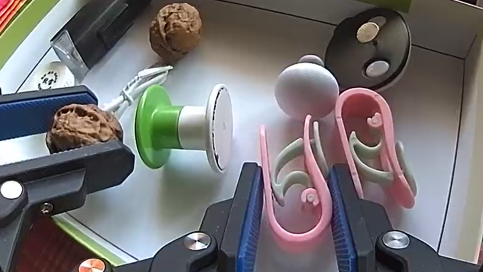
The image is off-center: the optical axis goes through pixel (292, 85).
Question: The camera defines the axes x right, y down, z forward. What's the position of the walnut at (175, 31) relative to it in centimeters?
Answer: (-5.4, -2.5, 15.5)

Question: What are the camera-frame x, y, z coordinates of the pink clip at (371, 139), in centimeters? The axes are x right, y down, z forward.
Answer: (3.0, 2.0, 12.8)

Question: What is the position of the white ball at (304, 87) expressed in the camera frame? Axes: x right, y down, z forward. Answer in centimeters.
Answer: (0.5, 0.1, 13.5)

